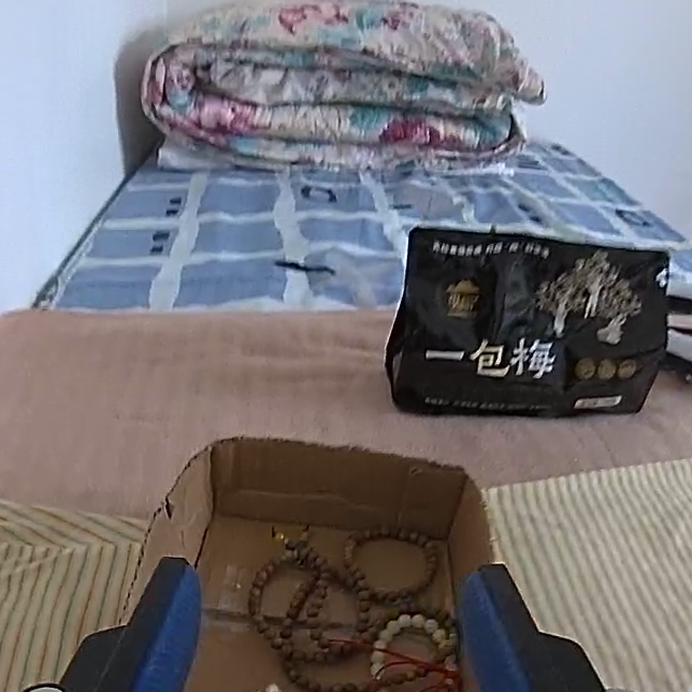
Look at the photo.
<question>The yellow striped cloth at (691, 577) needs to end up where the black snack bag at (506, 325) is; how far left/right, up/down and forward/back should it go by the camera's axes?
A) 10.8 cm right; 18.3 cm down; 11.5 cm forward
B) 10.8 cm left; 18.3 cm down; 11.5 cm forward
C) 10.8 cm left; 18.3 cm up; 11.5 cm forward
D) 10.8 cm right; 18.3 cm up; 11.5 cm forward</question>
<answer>C)</answer>
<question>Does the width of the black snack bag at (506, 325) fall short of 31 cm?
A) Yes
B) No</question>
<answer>A)</answer>
